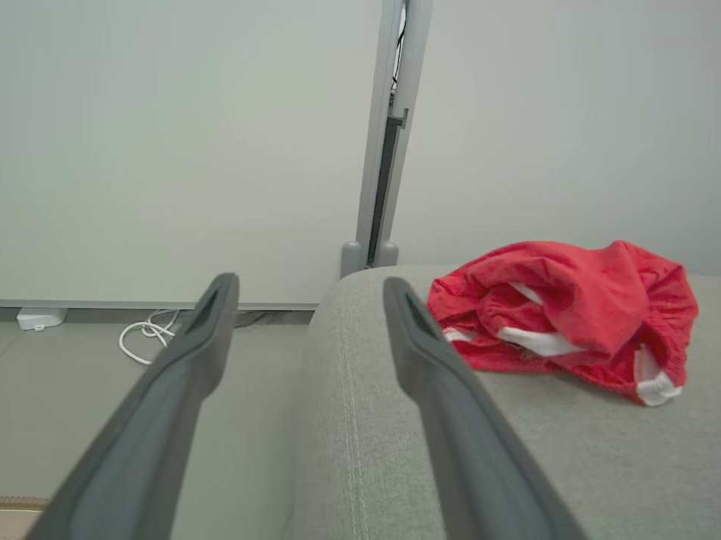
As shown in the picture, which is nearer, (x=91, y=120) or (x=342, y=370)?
(x=342, y=370)

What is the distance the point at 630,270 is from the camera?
10.86 inches

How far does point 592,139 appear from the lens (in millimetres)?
702

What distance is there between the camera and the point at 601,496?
228 millimetres

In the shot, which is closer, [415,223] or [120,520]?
[120,520]

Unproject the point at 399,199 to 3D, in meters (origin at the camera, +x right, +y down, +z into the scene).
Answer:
(0.072, -0.136, 0.722)

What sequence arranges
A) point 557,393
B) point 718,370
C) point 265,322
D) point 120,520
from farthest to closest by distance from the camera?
point 265,322 → point 718,370 → point 557,393 → point 120,520

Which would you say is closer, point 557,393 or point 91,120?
point 557,393

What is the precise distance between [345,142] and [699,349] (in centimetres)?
53.4

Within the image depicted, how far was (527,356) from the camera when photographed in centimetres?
30.9

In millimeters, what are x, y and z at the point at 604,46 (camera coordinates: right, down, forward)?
(388, -357, 617)

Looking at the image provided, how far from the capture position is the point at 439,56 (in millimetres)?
596

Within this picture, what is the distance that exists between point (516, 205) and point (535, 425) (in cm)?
57.4

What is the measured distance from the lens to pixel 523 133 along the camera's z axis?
67.9 cm

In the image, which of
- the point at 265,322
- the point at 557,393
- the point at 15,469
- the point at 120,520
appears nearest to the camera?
the point at 120,520

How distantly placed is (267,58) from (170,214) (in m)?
0.332

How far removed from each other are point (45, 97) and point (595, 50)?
896 mm

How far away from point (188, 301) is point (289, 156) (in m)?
0.395

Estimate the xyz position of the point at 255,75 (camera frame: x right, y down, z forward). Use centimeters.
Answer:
(-16.8, -31.4, 57.0)

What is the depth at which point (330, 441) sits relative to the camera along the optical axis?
0.285 metres

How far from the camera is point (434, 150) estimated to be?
67.9 cm

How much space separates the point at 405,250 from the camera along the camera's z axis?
0.788 m

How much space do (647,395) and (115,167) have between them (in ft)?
2.523
